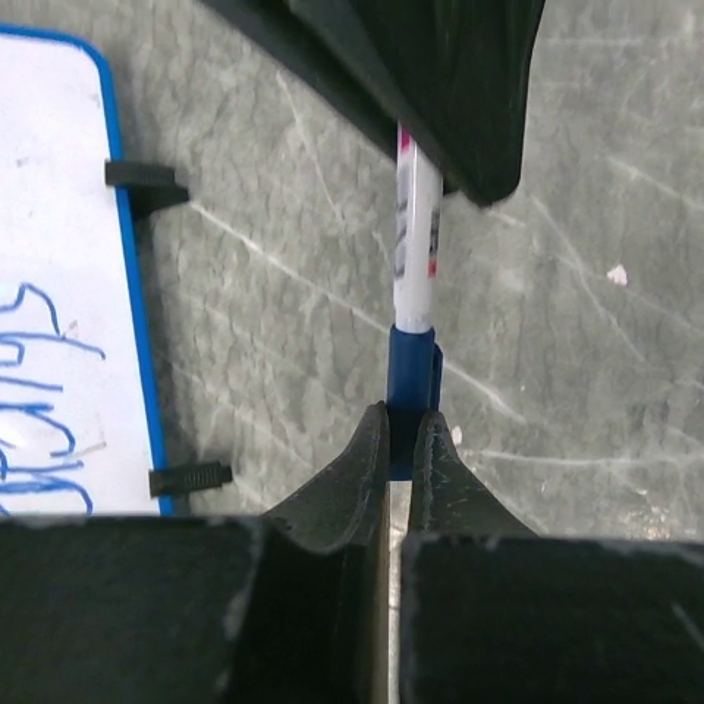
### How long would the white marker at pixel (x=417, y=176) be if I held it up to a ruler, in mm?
40 mm

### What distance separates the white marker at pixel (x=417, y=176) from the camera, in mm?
120 mm

